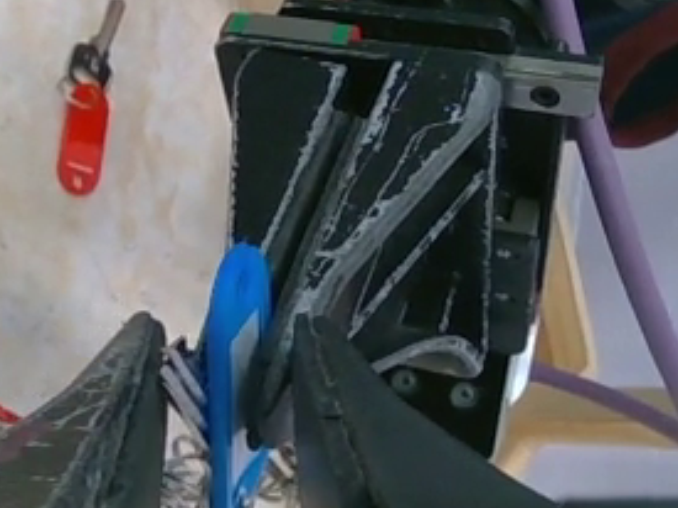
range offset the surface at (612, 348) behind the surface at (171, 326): 0.307 metres
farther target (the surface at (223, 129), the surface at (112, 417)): The surface at (223, 129)
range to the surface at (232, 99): 0.191 metres
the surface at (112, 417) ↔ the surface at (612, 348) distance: 0.688 metres
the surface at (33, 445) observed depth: 0.093 metres
